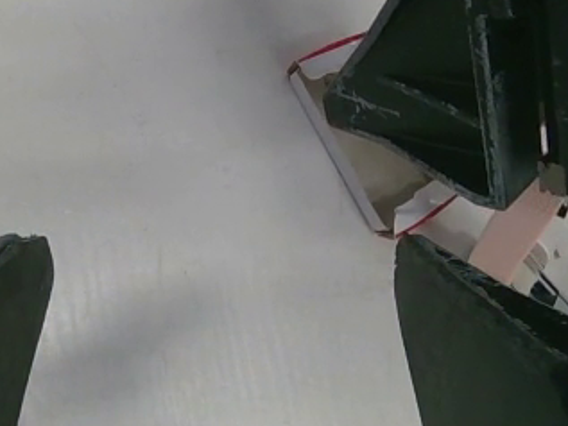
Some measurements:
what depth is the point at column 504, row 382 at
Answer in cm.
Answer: 9.6 cm
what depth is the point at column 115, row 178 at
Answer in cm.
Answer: 22.4 cm
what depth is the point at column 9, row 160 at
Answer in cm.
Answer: 20.9 cm
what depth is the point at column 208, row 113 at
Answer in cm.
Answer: 24.5 cm
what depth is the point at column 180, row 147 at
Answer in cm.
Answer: 23.7 cm
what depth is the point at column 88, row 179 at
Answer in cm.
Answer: 21.9 cm
